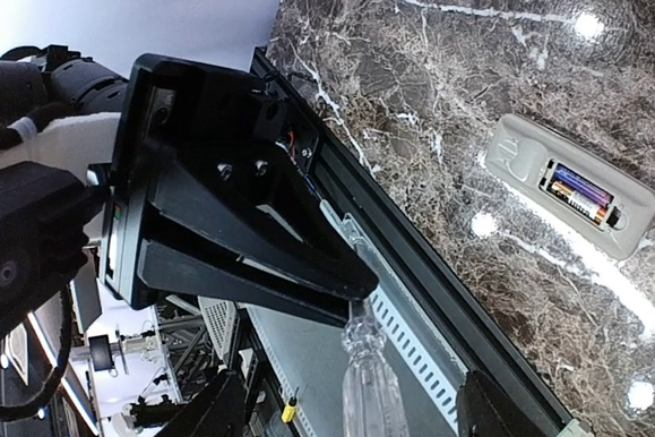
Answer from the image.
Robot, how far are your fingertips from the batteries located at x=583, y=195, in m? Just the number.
0.200
